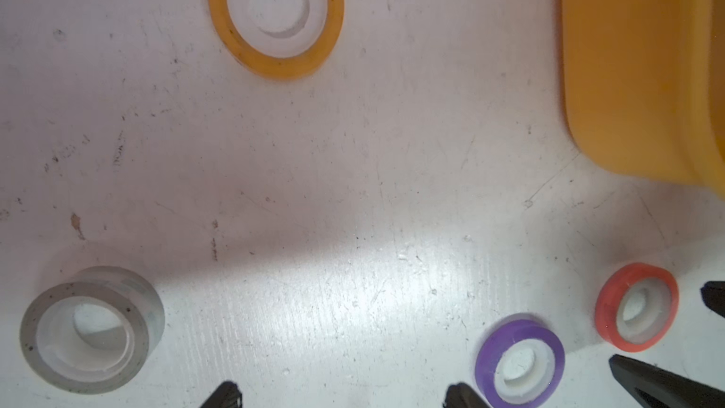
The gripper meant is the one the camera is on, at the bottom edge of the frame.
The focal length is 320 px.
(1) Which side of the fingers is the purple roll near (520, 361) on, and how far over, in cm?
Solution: Right 10.8 centimetres.
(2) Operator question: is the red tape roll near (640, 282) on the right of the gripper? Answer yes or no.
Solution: Yes.
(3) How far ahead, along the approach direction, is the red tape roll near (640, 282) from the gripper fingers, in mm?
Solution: 87 millimetres.
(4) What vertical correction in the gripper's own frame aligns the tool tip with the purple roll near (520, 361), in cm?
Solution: Down 6.7 centimetres.
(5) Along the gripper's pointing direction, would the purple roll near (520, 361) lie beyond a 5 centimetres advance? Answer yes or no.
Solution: Yes.
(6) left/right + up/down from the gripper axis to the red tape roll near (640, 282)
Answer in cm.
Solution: Right 17.4 centimetres / down 2.4 centimetres.
